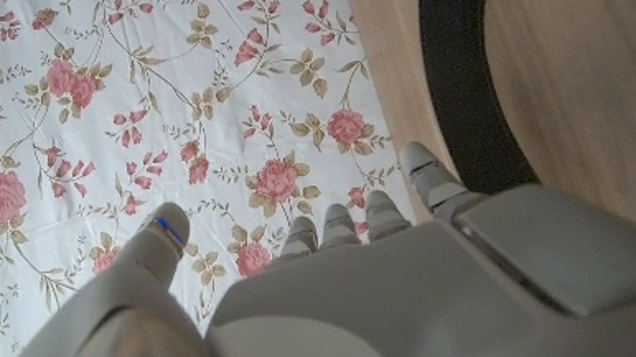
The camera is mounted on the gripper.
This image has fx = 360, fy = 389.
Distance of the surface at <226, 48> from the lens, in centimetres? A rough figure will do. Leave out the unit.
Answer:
53
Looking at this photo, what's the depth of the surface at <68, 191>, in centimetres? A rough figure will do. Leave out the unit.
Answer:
51
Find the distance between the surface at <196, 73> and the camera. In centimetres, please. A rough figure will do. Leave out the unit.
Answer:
53
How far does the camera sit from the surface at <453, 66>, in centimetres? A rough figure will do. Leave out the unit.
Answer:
24
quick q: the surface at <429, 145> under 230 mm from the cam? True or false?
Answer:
False.
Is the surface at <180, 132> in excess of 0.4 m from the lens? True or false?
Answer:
True.
